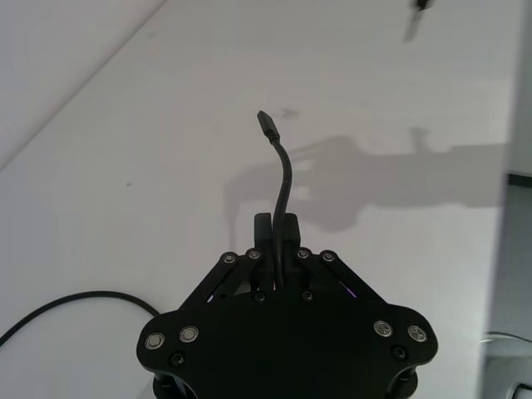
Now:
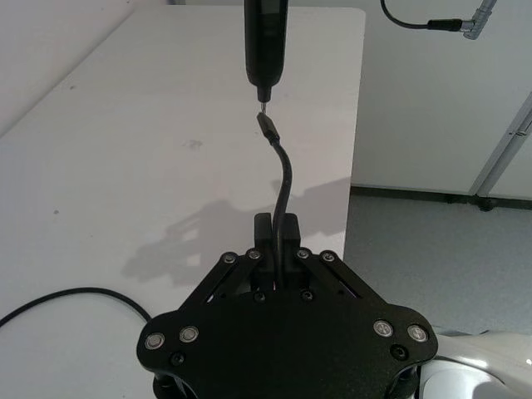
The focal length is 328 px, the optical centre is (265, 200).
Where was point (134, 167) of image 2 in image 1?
[227, 129]
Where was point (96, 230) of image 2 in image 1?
[181, 209]
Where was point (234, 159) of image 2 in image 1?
[353, 126]
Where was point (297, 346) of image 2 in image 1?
on the gripper
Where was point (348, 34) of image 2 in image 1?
out of view
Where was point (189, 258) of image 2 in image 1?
hidden
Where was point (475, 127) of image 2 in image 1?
out of view
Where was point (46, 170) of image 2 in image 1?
[130, 126]
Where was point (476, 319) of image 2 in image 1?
out of view
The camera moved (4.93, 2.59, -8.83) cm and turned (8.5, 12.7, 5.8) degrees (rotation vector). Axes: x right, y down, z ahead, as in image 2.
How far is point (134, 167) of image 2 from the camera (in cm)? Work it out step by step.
Same point in image 1: (227, 129)
Lens distortion: small
Corrected for the turn = (227, 129) rotated by (-8.5, -12.7, -5.8) degrees = (147, 184)
Shift in y = 184 - 167 = 17 px
Pixels from centre = 184 - 200 = -16 px
Depth = (focal length * move down - pixels from centre * move ahead) / shift = (328 * 2.59 - (-16) * (-8.83)) / 17 = (849.52 - 141.28) / 17 = 708.24 / 17 = 41.7 cm
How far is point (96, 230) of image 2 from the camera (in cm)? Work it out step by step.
Same point in image 1: (181, 209)
Lens distortion: small
Corrected for the turn = (181, 209) rotated by (-8.5, -12.7, -5.8) degrees = (99, 275)
Shift in y = 275 - 230 = 45 px
Pixels from centre = 275 - 200 = 75 px
Depth = (focal length * move down - pixels from centre * move ahead) / shift = (328 * 2.59 - 75 * (-8.83)) / 45 = (849.52 - (-662.25)) / 45 = 1511.77 / 45 = 33.6 cm
